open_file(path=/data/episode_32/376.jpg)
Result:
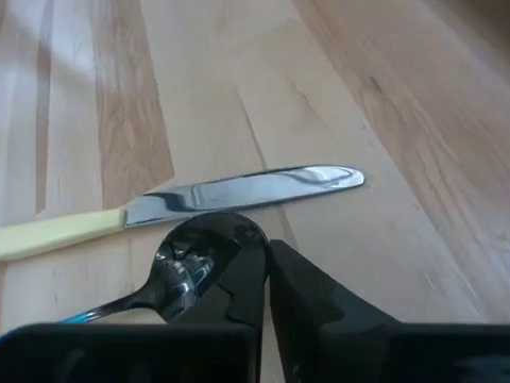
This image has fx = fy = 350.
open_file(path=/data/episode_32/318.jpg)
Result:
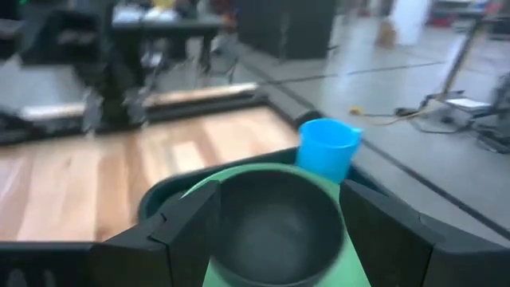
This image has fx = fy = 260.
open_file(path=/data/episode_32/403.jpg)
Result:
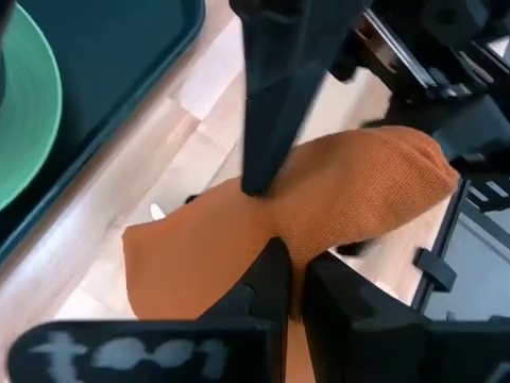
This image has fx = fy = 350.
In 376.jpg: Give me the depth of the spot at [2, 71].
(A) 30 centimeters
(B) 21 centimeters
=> A
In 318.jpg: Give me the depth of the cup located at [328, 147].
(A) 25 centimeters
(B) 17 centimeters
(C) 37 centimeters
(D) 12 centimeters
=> C
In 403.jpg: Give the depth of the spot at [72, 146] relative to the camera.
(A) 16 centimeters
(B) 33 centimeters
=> B
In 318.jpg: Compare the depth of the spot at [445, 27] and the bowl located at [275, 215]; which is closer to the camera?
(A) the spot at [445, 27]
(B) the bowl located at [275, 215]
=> B
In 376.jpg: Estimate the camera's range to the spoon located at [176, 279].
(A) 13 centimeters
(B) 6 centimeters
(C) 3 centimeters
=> A
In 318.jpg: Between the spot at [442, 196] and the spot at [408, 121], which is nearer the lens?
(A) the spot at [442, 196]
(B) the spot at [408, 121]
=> A
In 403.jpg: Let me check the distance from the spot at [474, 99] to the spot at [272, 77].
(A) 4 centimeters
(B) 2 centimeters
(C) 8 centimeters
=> C
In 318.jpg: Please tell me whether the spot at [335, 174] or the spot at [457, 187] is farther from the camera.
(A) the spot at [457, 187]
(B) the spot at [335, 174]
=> A
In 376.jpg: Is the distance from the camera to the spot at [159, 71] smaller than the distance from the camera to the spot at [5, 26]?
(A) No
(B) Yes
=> B
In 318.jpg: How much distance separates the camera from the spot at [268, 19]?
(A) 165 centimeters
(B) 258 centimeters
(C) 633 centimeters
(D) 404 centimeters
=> D
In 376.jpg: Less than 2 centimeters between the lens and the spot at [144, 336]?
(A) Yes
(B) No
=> B
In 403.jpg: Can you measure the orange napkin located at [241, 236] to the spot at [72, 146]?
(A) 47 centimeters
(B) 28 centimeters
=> B
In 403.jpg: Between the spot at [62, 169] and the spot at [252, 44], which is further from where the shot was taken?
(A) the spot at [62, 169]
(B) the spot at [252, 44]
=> A
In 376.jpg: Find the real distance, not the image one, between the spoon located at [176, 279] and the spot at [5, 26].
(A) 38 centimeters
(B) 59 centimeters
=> A
